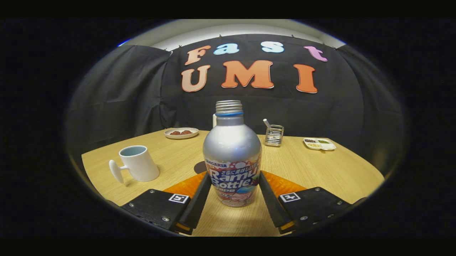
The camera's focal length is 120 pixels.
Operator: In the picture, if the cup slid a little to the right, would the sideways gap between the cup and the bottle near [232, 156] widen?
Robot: no
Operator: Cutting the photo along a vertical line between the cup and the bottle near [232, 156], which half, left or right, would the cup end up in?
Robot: left
